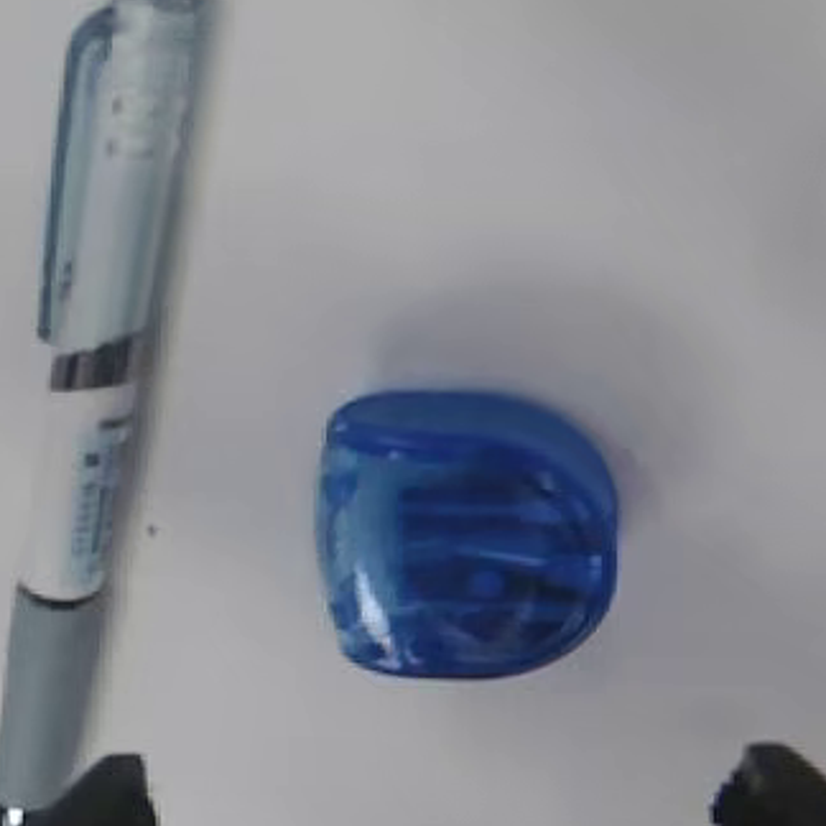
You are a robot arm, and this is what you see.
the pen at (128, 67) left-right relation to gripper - Left
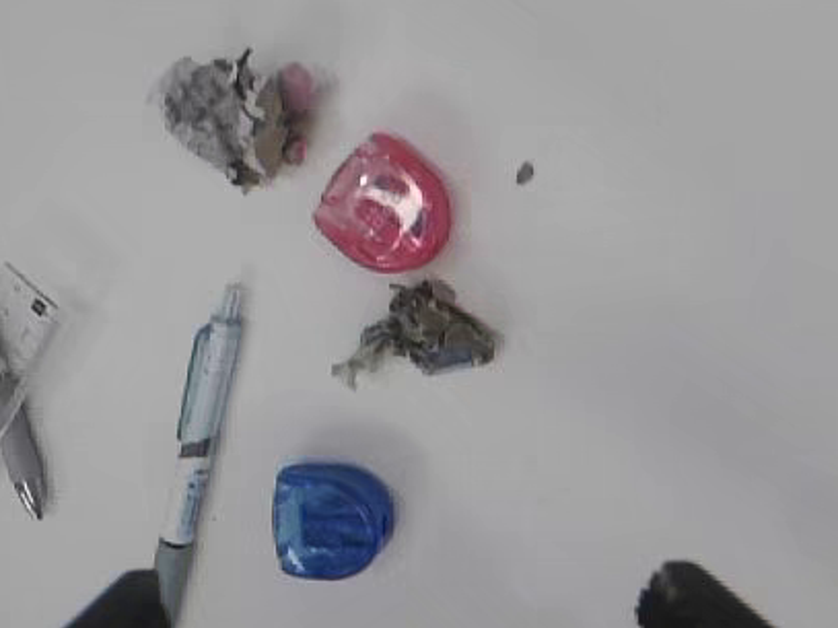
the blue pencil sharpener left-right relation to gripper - Left
